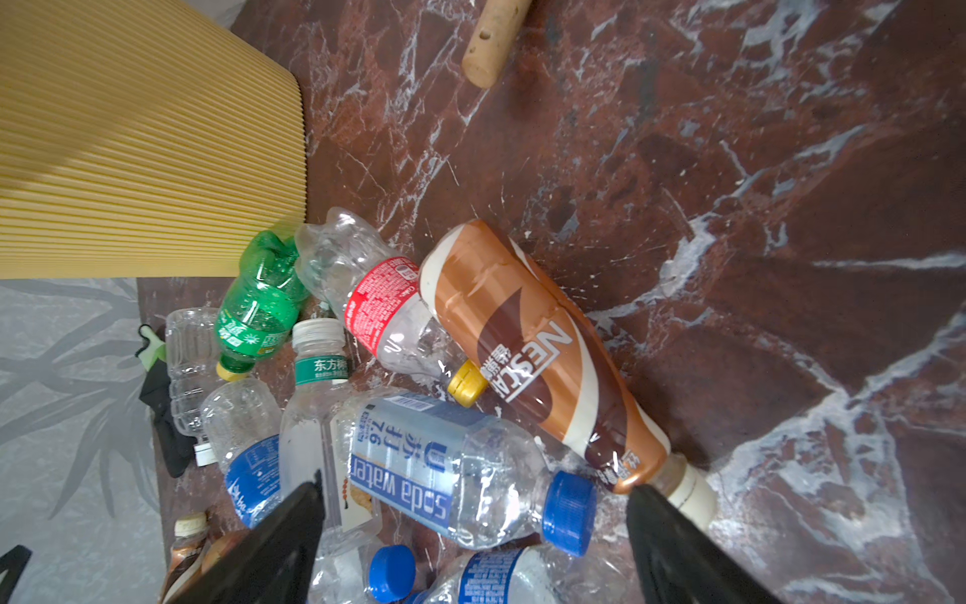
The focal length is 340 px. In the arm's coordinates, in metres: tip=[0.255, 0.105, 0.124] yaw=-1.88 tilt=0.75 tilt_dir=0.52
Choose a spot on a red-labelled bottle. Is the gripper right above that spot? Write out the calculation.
Red-labelled bottle: at (386, 308)
Where the gripper would land: (556, 424)
Error right in the image ≈ -0.101 m
Error up in the image ≈ 0.050 m
Image right, in the arm's axes = (cos(yaw), sin(yaw)) = (cos(-1.88), sin(-1.88)) = (-0.304, -0.953)
Image up, in the arm's axes = (-sin(yaw), cos(yaw)) = (0.953, -0.304)
Move = error right × image right + error up × image up = -0.101 × (-0.304, -0.953) + 0.050 × (0.953, -0.304) = (0.078, 0.081) m
Goal = tip + move = (0.255, 0.105) + (0.078, 0.081) = (0.333, 0.186) m
Distance to move = √(0.078² + 0.081²) = 0.112 m
Lined up (within 0.02 m)? 0.112 ≥ 0.02, so no
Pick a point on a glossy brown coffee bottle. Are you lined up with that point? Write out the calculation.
Glossy brown coffee bottle: at (522, 355)
Where the gripper would land: (556, 424)
Error right in the image ≈ -0.012 m
Error up in the image ≈ 0.030 m
Image right, in the arm's axes = (cos(yaw), sin(yaw)) = (cos(-1.88), sin(-1.88)) = (-0.304, -0.953)
Image up, in the arm's axes = (-sin(yaw), cos(yaw)) = (0.953, -0.304)
Move = error right × image right + error up × image up = -0.012 × (-0.304, -0.953) + 0.030 × (0.953, -0.304) = (0.032, 0.002) m
Goal = tip + move = (0.255, 0.105) + (0.032, 0.002) = (0.287, 0.107) m
Distance to move = √(0.032² + 0.002²) = 0.032 m
Lined up (within 0.02 m)? 0.032 ≥ 0.02, so no
